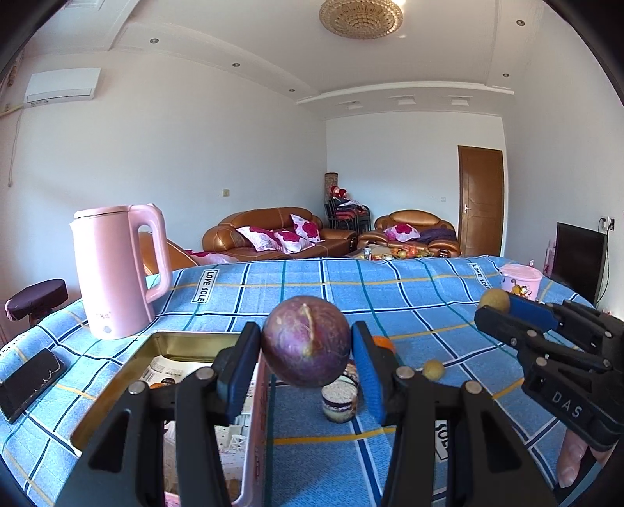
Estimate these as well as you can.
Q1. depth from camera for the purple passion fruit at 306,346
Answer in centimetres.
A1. About 9.8 centimetres.

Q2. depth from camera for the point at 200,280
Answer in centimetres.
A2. About 45.5 centimetres.

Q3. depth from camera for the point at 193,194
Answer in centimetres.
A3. About 232.5 centimetres.

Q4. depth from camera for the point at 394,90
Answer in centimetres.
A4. About 277.9 centimetres.

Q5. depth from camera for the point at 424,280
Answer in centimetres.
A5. About 45.6 centimetres.

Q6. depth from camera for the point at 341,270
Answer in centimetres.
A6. About 48.3 centimetres.

